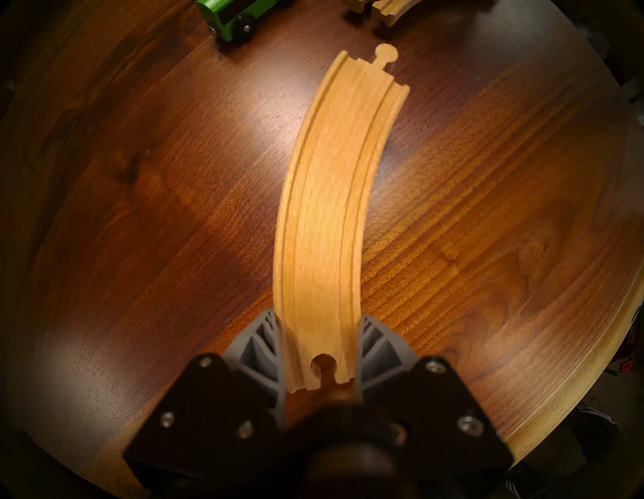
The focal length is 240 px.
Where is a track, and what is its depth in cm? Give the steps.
Location: (358, 99)
Opposite edges: (279, 206), (364, 223)
Span in pixels = √((364 - 279)² + (223 - 206)²) = 87 px
Real span ≈ 3.9 cm
Depth = focal length × real span / span in pixels = 240 × 3.9 / 87 = 10.8 cm
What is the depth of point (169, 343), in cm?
15.8
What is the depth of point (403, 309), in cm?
15.2
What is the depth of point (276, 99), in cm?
15.0
